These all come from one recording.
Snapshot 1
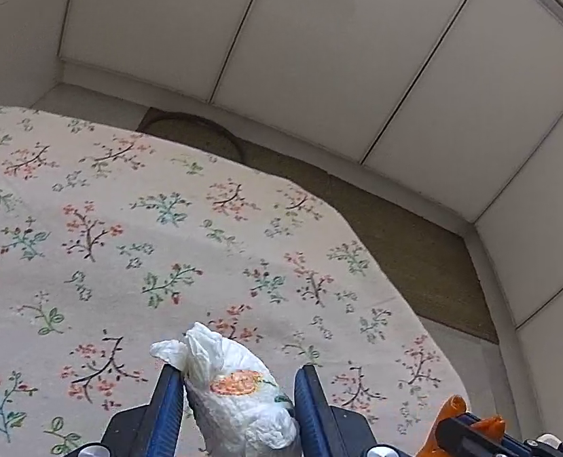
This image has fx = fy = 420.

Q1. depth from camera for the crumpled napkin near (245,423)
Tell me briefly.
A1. Maybe 0.094 m.

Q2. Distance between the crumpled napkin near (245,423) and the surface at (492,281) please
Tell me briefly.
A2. Estimated: 1.100 m.

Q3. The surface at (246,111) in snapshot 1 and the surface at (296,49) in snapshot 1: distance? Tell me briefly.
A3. approx 0.194 m

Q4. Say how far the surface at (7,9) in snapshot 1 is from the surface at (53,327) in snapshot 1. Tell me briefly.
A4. Roughly 0.629 m.

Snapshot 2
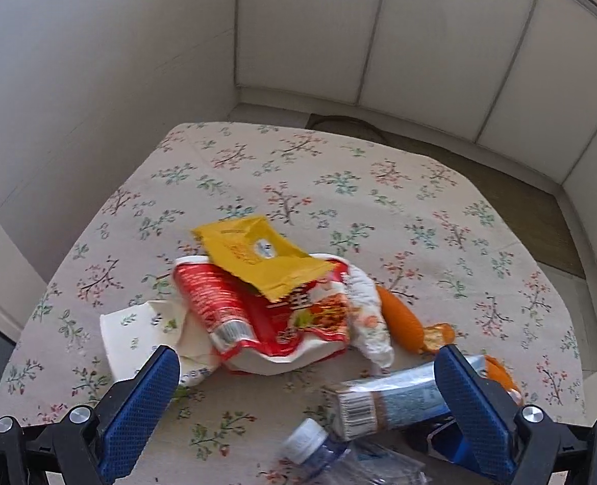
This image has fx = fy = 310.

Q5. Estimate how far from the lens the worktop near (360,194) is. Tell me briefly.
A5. 0.351 m, roughly.

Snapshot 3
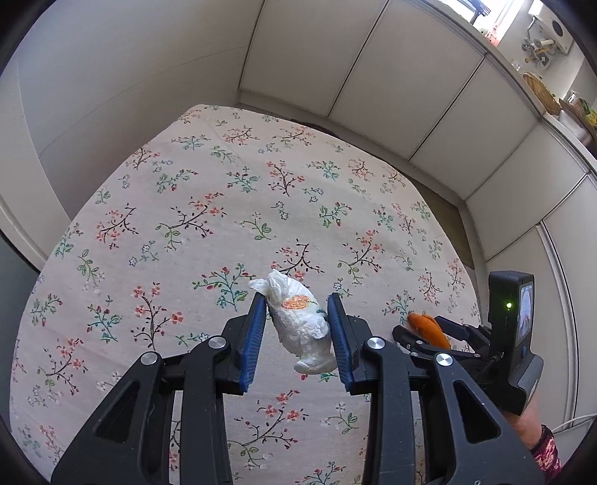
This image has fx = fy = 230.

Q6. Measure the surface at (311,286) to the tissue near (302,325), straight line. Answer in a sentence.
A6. I get 0.131 m.

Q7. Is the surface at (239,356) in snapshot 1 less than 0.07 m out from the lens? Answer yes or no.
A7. No.

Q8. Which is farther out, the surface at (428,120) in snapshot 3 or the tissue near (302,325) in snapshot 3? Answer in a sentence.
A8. That would be the surface at (428,120) in snapshot 3.

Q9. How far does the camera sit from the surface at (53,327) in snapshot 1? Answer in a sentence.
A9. I'd estimate 0.244 m.

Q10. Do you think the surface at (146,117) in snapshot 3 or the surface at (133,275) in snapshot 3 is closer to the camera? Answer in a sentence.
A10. The surface at (133,275) in snapshot 3 is in front.

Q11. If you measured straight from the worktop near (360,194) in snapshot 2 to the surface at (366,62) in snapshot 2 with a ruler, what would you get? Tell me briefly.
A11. Estimated: 0.633 m.

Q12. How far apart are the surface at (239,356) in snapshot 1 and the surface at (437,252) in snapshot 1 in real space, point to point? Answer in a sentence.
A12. It comes to 1.051 m.

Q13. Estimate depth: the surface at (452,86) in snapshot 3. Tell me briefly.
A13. Estimated at 0.553 m.

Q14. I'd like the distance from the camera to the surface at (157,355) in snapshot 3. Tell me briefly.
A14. Depth: 0.061 m.

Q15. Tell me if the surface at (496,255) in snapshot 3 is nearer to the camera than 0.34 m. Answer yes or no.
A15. No.

